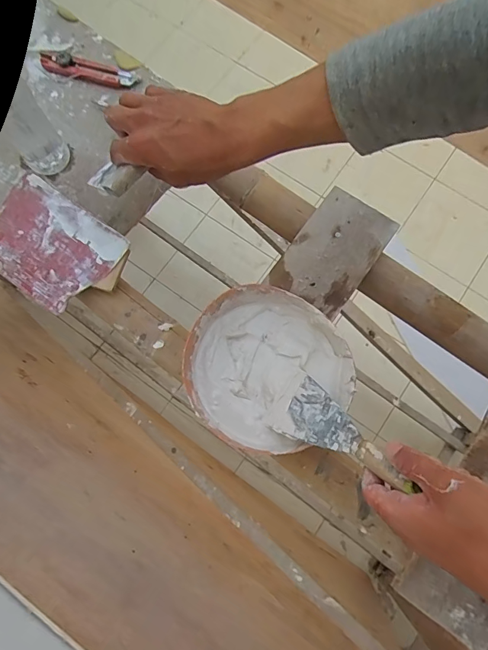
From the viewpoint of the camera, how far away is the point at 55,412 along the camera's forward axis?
1066mm

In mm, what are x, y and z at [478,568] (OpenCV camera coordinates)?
(144, 149, 244)

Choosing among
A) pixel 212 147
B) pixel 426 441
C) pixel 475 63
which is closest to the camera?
pixel 475 63

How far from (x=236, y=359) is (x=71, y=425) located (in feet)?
2.54

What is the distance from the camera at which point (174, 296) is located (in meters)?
1.80

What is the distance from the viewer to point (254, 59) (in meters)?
1.93

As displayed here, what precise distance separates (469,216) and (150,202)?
1.78 meters

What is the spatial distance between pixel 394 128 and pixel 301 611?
1067 mm

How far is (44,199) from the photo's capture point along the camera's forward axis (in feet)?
1.67

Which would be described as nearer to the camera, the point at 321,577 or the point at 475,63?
the point at 475,63

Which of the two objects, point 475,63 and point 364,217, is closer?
point 475,63

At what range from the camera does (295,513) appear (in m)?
1.43

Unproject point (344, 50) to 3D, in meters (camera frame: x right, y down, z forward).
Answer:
(0.074, -0.203, 0.295)

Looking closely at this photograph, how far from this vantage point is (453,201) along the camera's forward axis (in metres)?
1.84

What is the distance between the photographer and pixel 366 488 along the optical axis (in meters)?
0.33

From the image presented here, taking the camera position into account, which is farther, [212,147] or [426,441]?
[426,441]

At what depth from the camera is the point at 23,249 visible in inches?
19.65

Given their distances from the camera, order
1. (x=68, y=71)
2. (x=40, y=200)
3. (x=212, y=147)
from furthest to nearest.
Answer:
(x=68, y=71), (x=40, y=200), (x=212, y=147)

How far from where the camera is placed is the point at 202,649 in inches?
26.12

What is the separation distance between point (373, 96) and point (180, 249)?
4.268ft

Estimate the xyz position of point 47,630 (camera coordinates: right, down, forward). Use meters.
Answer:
(-0.262, 0.408, 0.532)

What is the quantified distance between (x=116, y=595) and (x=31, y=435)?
16.62 inches

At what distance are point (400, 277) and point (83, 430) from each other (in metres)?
0.92
